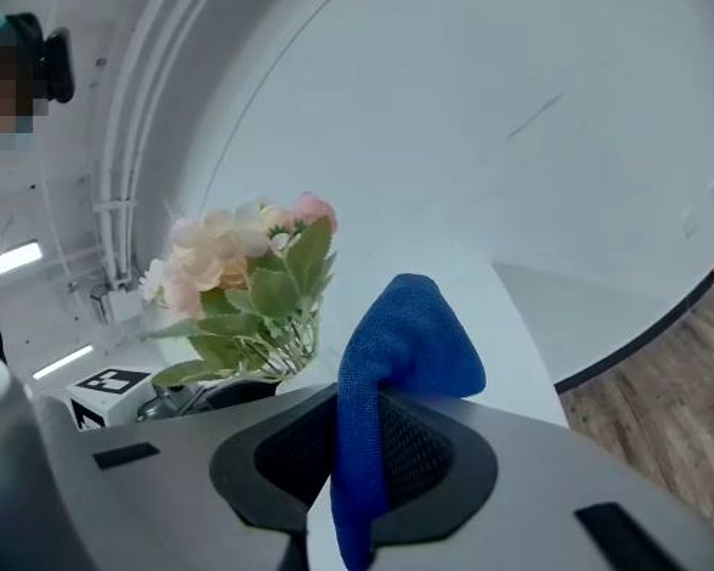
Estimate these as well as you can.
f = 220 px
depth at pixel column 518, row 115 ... 501 millimeters
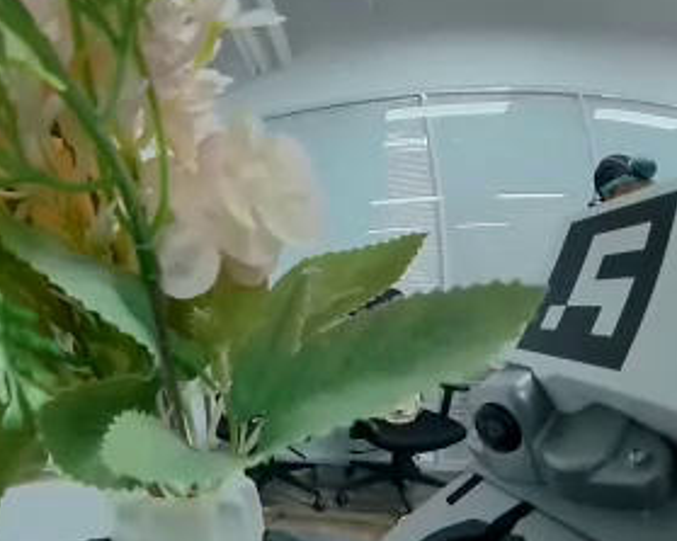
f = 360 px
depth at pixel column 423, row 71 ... 2439 millimeters
